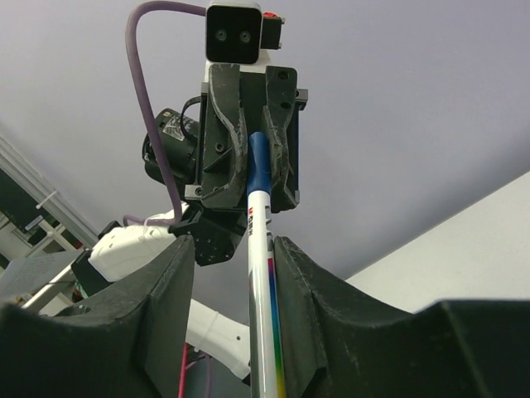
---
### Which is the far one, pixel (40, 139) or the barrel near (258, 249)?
Pixel (40, 139)

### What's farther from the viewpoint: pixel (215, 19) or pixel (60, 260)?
Pixel (60, 260)

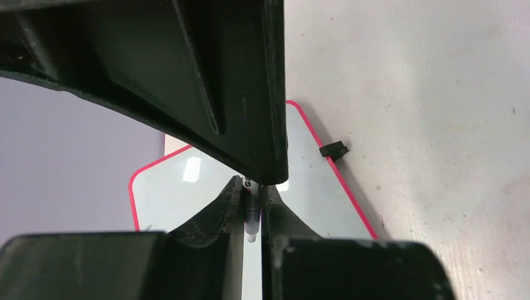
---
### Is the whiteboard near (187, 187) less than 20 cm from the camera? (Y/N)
N

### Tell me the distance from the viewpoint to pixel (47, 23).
Approx. 6.7 cm

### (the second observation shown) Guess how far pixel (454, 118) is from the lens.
Approx. 29.2 cm

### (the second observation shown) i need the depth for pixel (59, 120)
Approx. 52.2 cm

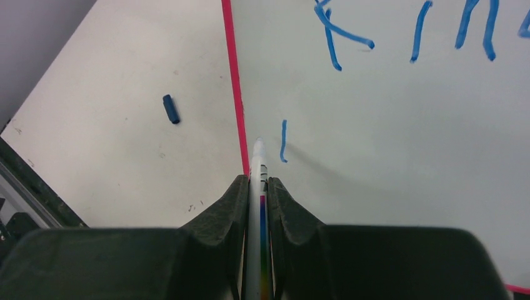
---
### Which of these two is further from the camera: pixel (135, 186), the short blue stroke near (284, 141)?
Pixel (135, 186)

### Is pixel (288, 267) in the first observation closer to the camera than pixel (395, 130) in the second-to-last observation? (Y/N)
Y

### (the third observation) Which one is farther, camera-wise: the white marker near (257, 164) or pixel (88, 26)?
Pixel (88, 26)

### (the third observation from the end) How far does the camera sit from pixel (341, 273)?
Approx. 85.0 cm

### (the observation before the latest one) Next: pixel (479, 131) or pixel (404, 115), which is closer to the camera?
Pixel (479, 131)

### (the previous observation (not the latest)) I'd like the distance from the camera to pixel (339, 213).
Approx. 32.2 cm

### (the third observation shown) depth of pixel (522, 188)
Approx. 17.5 cm

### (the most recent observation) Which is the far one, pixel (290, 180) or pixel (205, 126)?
Pixel (205, 126)

